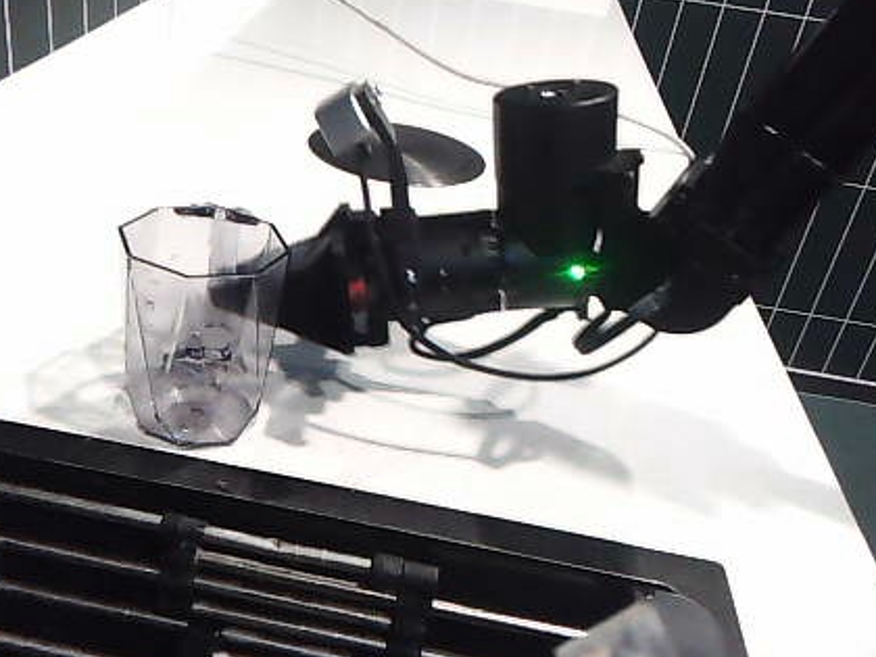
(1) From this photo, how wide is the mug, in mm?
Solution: 70 mm.
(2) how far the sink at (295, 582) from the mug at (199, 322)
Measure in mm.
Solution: 129 mm.
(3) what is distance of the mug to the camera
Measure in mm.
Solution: 438 mm.
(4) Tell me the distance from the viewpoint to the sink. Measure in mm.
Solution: 437 mm.
